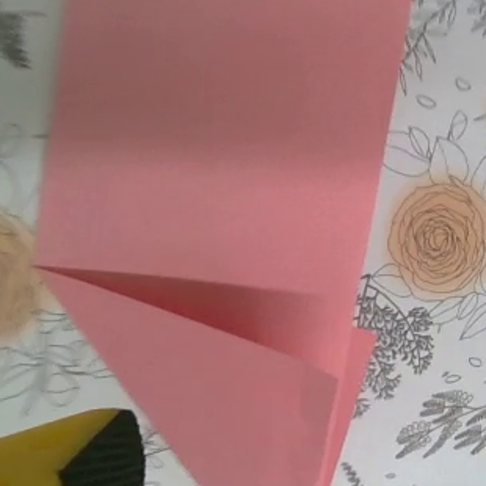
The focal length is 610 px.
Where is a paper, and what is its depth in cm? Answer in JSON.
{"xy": [223, 110], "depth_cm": 19.0}
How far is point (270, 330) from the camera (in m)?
0.20
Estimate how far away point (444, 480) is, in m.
0.22
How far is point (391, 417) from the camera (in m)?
0.21
